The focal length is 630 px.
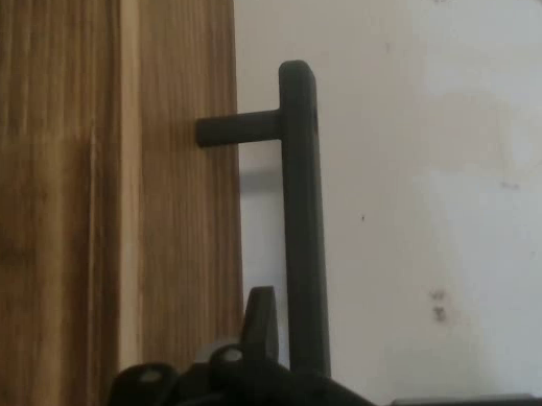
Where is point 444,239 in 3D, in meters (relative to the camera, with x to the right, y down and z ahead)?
(0.087, 0.018, 0.315)

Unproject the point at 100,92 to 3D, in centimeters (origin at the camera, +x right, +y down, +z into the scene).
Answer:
(-5.9, -3.9, 22.3)

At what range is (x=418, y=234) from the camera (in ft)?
1.045

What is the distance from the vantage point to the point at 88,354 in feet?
0.693

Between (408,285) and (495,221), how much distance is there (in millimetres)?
53

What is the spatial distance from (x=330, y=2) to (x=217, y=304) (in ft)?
0.580

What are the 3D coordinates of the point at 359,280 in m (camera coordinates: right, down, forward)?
(0.046, 0.040, 0.324)

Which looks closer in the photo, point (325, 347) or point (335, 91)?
point (325, 347)

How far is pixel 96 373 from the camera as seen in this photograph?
0.693 feet

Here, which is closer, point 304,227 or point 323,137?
point 304,227

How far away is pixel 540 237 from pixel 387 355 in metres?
0.094

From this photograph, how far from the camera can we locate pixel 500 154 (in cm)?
31.3

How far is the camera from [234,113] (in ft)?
1.140

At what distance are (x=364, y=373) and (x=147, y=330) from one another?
13.1cm

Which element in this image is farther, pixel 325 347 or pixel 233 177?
pixel 233 177

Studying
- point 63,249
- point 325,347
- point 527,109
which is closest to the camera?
point 63,249

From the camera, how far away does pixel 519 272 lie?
303 mm

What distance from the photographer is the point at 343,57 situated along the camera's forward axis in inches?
13.50

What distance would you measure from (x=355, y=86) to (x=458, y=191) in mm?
79

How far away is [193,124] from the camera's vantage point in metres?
0.286

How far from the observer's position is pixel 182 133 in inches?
10.73

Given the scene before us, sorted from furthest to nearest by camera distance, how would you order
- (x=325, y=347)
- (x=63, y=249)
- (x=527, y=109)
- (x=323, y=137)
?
(x=323, y=137) > (x=527, y=109) > (x=325, y=347) > (x=63, y=249)

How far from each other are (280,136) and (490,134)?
0.114 meters
